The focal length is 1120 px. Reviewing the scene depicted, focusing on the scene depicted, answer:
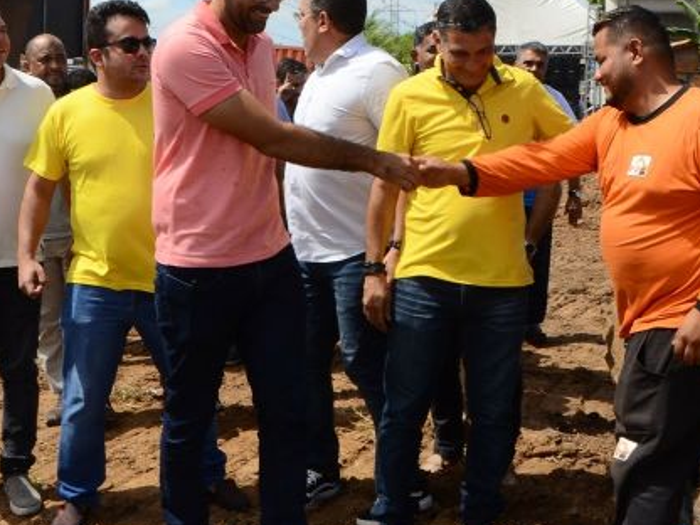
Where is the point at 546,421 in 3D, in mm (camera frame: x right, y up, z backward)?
(987, -798, -5701)

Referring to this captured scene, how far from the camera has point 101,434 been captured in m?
4.45

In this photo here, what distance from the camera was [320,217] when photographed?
4.43 metres

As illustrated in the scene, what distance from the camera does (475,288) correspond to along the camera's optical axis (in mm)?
3849

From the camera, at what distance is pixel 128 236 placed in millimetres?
4368

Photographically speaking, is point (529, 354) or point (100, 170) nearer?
point (100, 170)

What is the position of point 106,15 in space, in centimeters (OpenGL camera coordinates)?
(-98, 99, -448)

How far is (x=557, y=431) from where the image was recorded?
5.53 m

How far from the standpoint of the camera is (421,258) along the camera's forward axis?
3895 millimetres

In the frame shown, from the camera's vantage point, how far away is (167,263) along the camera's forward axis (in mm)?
3650

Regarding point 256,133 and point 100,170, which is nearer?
point 256,133

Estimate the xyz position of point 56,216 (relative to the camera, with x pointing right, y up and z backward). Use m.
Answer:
(-1.59, 0.25, -6.06)

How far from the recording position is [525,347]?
724cm

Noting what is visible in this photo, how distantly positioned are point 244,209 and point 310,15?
1.25 m

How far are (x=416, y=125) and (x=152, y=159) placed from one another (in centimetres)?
111

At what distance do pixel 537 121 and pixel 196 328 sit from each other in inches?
56.6

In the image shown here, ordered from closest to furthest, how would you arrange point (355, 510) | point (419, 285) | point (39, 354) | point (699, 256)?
point (699, 256) → point (419, 285) → point (355, 510) → point (39, 354)

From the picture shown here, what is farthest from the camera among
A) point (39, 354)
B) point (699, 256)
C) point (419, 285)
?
point (39, 354)

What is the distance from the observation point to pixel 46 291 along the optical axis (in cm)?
607

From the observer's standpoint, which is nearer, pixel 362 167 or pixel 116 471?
pixel 362 167

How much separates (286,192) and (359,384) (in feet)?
2.77

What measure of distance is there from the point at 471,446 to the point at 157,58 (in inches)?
68.1

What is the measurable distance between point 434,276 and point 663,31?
111 cm
